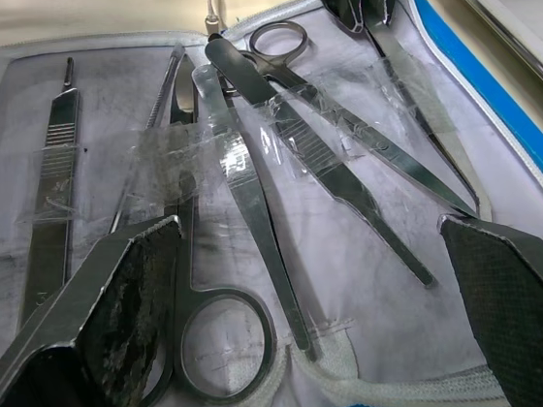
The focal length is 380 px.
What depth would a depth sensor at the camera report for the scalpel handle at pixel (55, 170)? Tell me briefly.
About 0.123 m from the camera.

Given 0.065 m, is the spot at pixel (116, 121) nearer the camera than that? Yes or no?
No.

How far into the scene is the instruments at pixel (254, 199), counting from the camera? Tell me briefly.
Estimated at 0.117 m.

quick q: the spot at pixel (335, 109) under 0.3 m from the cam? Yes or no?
Yes.

